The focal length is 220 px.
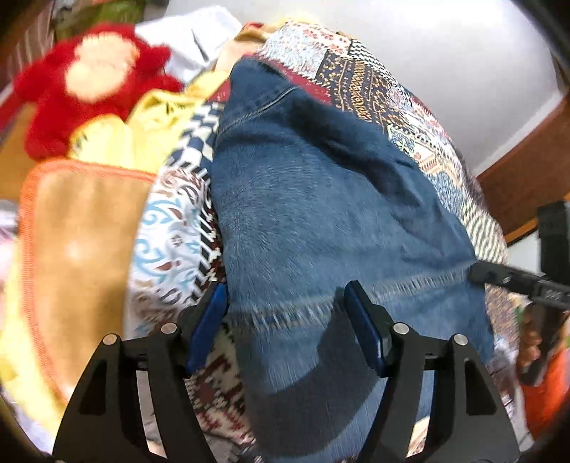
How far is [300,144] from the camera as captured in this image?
0.452 ft

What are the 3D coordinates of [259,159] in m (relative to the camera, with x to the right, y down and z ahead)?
(-0.016, -0.044, 0.131)

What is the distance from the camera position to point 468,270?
136 millimetres

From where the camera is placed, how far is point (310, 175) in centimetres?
12.8

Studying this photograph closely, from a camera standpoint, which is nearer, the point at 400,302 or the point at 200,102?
the point at 400,302

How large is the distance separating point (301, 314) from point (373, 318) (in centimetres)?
3.4

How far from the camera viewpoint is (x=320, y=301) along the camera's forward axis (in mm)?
102

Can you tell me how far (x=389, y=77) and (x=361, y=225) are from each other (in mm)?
623

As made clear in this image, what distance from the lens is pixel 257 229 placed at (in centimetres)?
11.2

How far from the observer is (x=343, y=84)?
1.206 ft

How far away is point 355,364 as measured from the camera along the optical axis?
0.301 ft

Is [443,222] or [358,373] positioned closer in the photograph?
[358,373]

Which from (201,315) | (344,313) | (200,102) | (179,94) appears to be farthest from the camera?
(179,94)

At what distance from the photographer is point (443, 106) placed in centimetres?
117.5

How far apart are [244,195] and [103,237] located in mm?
91

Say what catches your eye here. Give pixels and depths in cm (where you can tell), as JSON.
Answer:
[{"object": "patchwork bedspread", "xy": [410, 118], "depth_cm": 35.5}, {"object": "red plush toy", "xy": [89, 82]}, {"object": "orange-edged tan cushion", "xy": [78, 242]}]

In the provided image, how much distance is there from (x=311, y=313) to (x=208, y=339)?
4.9cm

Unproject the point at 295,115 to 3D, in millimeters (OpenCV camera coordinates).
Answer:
(7, -80, 138)
